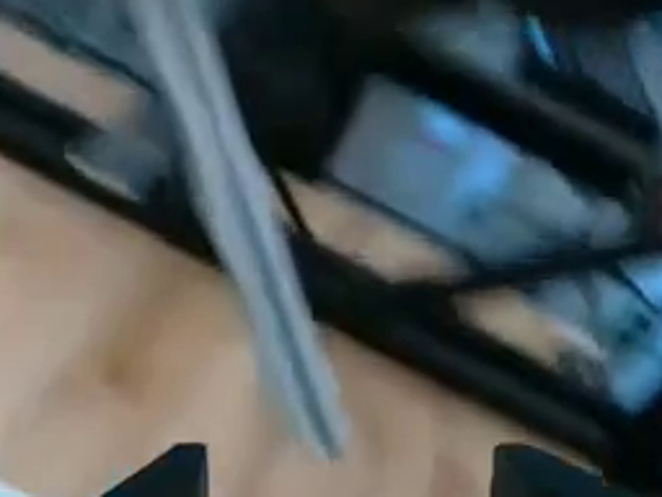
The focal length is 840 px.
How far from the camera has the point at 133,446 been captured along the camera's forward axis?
1.392 feet

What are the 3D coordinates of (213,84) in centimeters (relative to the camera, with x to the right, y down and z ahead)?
(-1.8, -2.5, 12.9)

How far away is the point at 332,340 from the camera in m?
0.587

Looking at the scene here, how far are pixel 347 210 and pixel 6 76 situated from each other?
0.999 feet

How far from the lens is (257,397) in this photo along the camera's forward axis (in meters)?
0.502

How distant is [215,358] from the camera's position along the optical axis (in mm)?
514

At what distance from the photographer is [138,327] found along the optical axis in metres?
0.504

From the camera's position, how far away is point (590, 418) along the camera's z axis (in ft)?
2.039

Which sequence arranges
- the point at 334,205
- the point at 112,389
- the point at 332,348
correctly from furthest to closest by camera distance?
1. the point at 334,205
2. the point at 332,348
3. the point at 112,389

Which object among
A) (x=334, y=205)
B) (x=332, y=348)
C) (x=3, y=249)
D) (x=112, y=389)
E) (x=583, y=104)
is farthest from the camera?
(x=583, y=104)

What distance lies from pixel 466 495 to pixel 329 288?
176mm

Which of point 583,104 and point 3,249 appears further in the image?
point 583,104

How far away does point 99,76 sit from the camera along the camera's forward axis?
0.756 metres

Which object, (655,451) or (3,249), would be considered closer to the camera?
(3,249)

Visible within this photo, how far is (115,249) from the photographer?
1.834 feet

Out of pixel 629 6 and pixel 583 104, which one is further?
pixel 583 104

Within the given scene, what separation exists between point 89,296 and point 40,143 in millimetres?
151

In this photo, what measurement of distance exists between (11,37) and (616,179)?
588 mm

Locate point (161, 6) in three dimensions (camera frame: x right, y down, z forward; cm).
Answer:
(-2.5, -3.5, 12.3)

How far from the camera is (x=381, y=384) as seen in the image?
571mm

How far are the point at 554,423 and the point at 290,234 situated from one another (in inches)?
9.34

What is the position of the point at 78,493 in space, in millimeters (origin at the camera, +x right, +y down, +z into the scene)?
(-121, 117, 384)

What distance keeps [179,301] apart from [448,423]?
0.657ft
